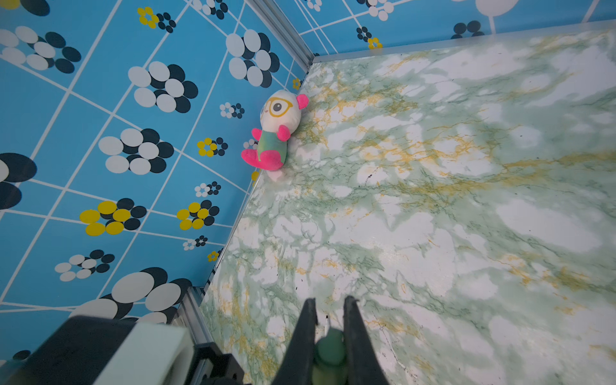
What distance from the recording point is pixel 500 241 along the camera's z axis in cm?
25.7

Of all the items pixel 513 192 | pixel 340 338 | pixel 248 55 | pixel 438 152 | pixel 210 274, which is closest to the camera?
pixel 340 338

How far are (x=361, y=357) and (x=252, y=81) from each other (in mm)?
646

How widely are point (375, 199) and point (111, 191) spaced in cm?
53.9

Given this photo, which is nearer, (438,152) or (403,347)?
(403,347)

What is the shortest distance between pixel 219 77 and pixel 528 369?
702mm

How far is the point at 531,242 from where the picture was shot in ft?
0.792

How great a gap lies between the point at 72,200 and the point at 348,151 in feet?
1.778

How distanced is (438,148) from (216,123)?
1.685ft

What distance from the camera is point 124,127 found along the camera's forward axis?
43.3 cm

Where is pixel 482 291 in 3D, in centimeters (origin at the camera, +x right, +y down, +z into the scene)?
(18.4, 11.5, 25.2)

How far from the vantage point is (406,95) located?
1.309ft

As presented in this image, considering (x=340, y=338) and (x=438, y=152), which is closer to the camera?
(x=340, y=338)

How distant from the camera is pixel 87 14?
36.3 centimetres

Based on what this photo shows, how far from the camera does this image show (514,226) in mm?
254

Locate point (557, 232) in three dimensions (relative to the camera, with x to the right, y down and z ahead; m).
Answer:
(0.252, 0.046, 0.232)

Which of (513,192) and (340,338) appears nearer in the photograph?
(340,338)

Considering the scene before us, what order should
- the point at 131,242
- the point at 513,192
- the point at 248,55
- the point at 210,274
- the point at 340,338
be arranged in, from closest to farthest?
the point at 340,338
the point at 513,192
the point at 131,242
the point at 248,55
the point at 210,274

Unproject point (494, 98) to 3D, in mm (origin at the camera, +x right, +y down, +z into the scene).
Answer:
(244, -120, 311)

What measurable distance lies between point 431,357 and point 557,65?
0.386 metres

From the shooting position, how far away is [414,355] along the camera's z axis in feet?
0.885

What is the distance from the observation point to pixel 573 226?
0.227m

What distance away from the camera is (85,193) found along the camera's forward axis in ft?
1.380
